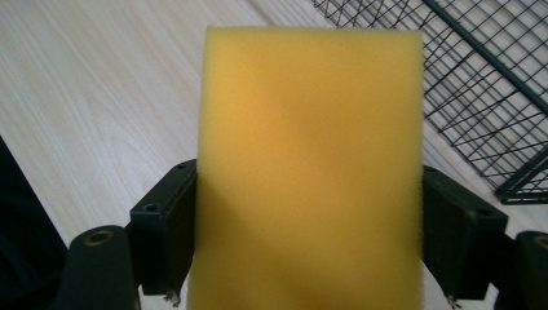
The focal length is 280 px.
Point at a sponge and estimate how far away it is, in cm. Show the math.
Pixel: (310, 168)
Edges: (198, 168), (421, 168)
Apparent span = 421 - 198 = 223 px
Real span ≈ 6.7 cm
Depth = focal length × real span / apparent span = 280 × 6.7 / 223 = 8.4 cm
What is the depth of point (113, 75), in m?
0.219
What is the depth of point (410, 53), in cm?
8.2
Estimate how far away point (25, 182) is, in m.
0.261
